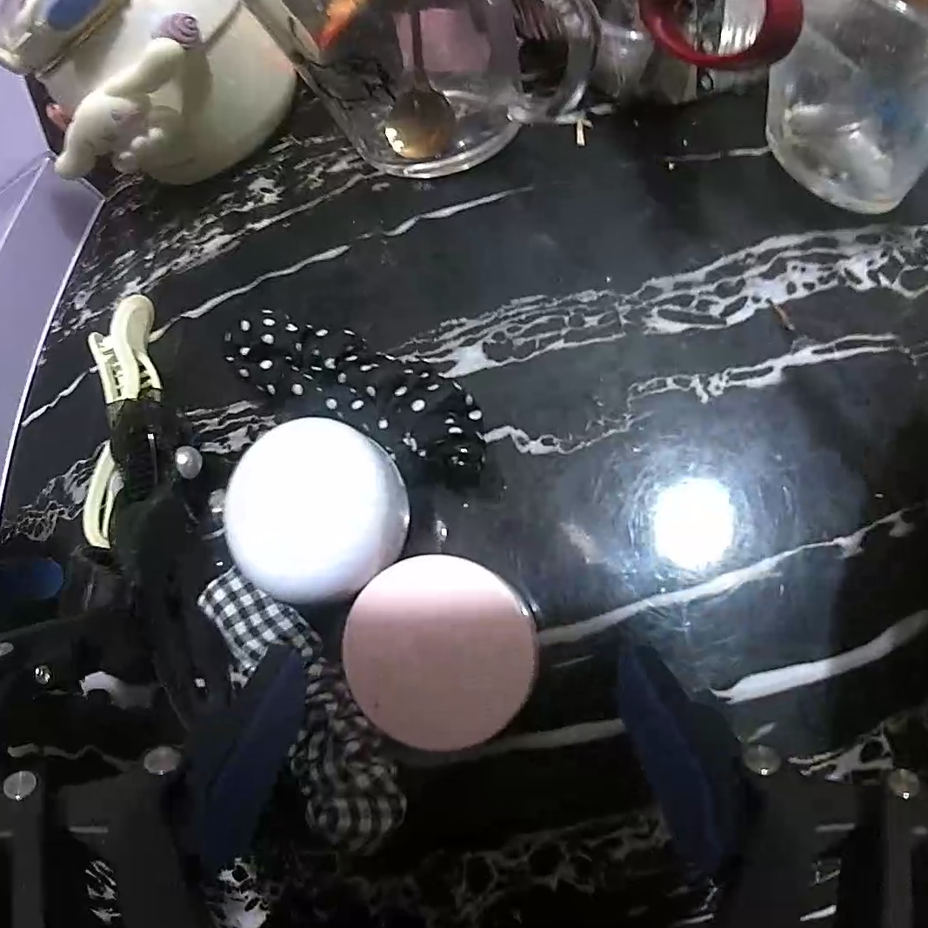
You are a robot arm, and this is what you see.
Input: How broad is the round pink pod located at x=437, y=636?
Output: around 5.0 centimetres
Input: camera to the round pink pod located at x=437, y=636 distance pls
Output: around 13.0 centimetres
